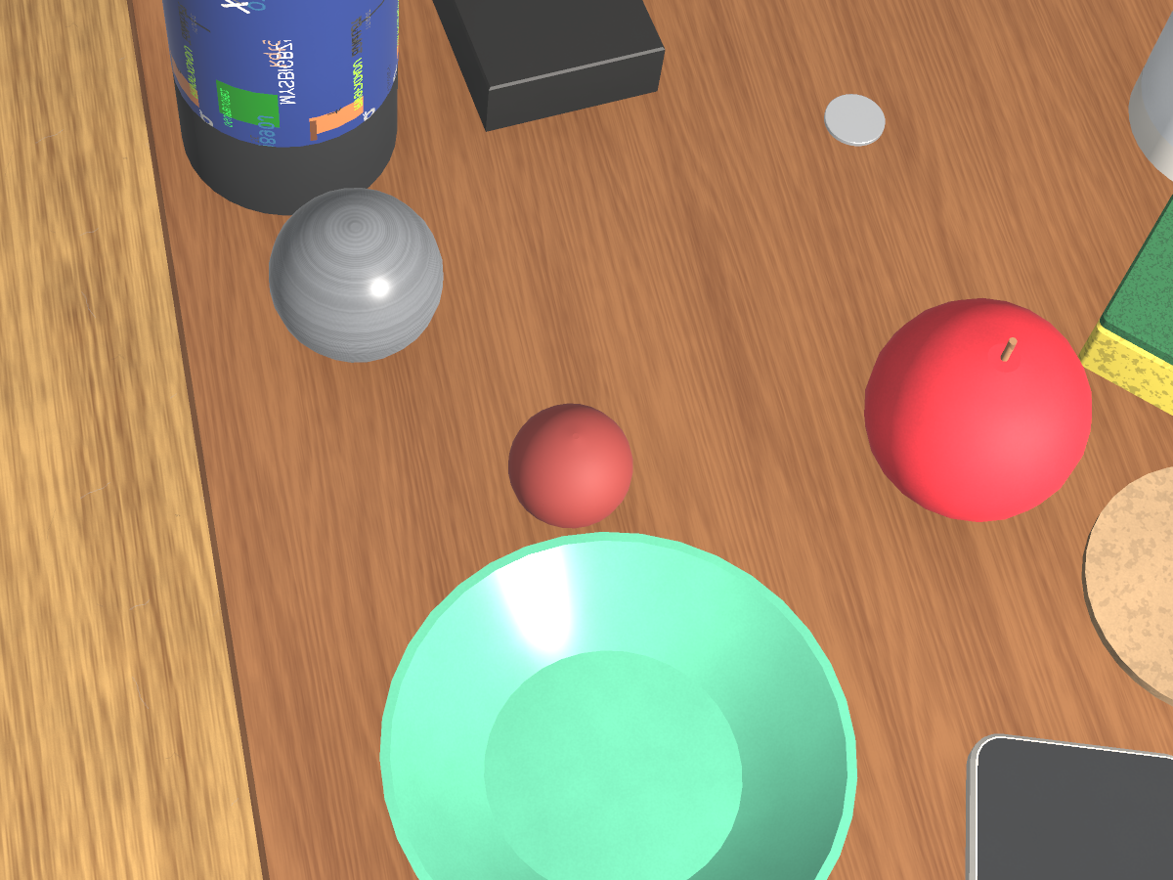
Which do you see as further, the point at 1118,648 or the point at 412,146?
the point at 412,146

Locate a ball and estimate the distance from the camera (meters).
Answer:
(356,275), 0.647 meters

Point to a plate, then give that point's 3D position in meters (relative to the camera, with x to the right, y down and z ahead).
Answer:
(617, 724), at (0.009, 0.087, 0.635)

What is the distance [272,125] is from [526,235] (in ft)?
0.329

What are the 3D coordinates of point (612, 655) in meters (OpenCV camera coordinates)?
(0.008, 0.067, 0.646)

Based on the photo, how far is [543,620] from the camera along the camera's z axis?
2.107 feet

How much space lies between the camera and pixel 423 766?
611 millimetres

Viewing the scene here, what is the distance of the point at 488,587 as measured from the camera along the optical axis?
633 mm

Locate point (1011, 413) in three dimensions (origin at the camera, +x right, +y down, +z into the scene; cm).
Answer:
(13.0, -0.8, 63.1)

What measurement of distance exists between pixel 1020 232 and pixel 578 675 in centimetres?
23.8

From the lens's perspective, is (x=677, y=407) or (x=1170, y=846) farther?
(x=677, y=407)

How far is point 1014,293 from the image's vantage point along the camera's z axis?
28.68 inches

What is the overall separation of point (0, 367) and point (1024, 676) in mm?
1028

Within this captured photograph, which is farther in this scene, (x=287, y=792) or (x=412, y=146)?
(x=412, y=146)

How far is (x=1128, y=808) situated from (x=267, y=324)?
319mm

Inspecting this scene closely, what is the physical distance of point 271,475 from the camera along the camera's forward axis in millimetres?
670

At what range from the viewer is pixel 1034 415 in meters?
0.633

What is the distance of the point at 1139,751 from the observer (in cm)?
64.3

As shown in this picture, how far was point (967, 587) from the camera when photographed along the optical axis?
67.3 cm
